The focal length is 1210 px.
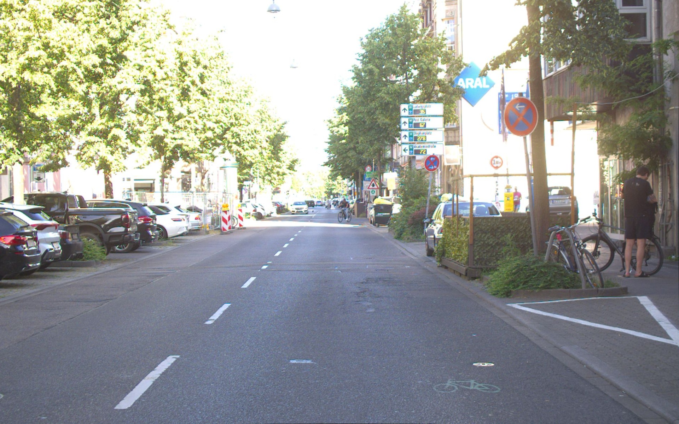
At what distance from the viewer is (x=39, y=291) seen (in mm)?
21062

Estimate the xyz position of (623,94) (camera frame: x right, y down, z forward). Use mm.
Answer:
(6055, -2387, 25642)

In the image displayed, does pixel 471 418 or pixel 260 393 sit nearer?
pixel 471 418

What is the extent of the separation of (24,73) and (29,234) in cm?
689

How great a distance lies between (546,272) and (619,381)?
25.2ft

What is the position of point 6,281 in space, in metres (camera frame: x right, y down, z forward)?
(-6.40, 1.43, 23.49)

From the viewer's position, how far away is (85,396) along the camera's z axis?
919cm

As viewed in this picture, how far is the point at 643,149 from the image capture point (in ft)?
78.9

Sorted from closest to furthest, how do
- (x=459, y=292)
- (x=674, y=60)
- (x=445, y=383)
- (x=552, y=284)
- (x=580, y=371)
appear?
1. (x=445, y=383)
2. (x=580, y=371)
3. (x=552, y=284)
4. (x=459, y=292)
5. (x=674, y=60)

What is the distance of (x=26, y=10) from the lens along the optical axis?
29.1m

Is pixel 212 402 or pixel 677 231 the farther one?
pixel 677 231

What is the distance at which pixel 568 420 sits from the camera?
8440 millimetres

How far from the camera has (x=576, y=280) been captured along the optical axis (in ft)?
57.5

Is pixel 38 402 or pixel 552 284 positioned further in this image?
pixel 552 284

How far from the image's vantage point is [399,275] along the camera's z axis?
24472 millimetres

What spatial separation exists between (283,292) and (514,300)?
3980 mm

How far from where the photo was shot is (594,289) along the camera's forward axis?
56.9ft

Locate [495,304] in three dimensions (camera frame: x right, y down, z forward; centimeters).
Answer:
(230, 140, 1763)

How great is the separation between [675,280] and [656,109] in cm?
578

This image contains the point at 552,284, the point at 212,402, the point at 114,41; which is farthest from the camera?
the point at 114,41

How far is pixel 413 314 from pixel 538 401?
6913 mm

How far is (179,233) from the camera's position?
45.5 metres

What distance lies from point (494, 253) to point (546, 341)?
8764mm
